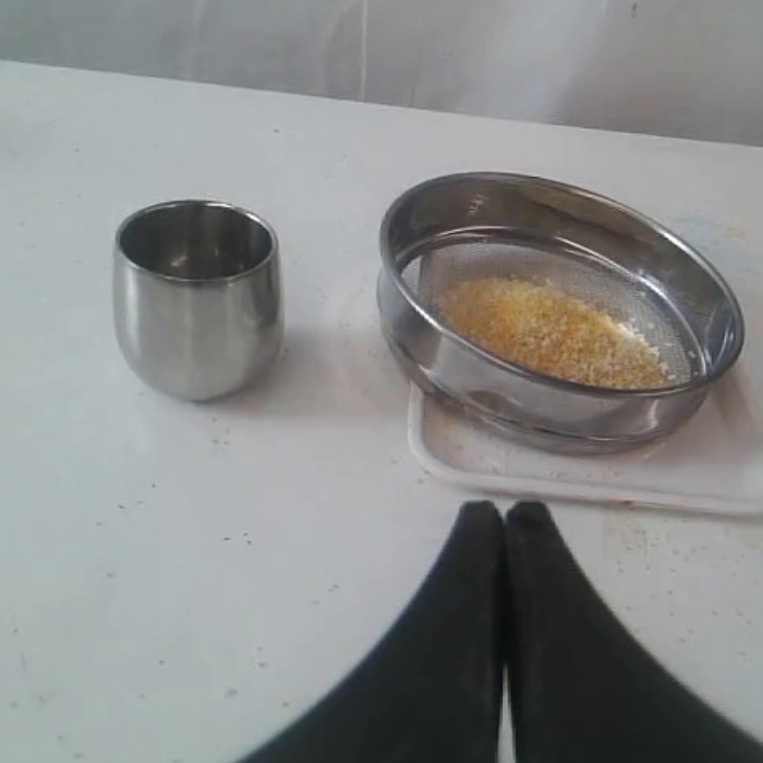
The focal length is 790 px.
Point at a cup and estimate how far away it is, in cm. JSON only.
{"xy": [193, 326], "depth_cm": 34.0}
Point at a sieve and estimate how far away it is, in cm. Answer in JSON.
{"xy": [460, 227], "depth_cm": 50.1}
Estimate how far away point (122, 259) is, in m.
0.33
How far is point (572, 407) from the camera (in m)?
0.36
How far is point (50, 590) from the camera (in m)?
0.29
